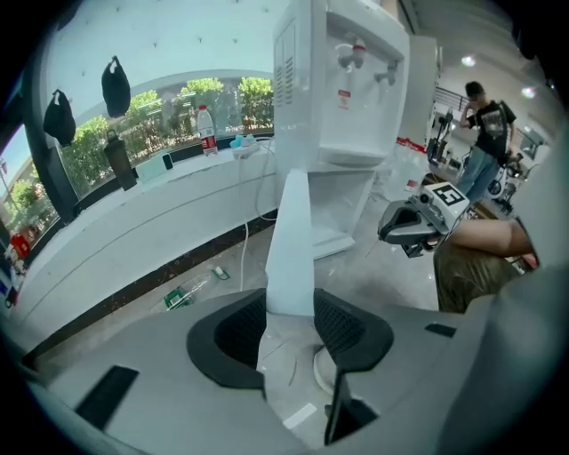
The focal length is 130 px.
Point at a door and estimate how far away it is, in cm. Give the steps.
Position in the image: (291, 241)
Edges: (270, 243), (312, 243)
Apparent size = 312 − 270 = 42 px
Physical size ≈ 3.9 cm
Distance from the camera = focal length × physical size / apparent size = 130 × 3.9 / 42 = 12.1 cm
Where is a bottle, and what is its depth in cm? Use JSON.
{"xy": [205, 131], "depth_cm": 44.6}
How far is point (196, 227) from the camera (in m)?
0.458
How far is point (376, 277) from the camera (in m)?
0.503
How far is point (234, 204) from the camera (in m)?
0.527
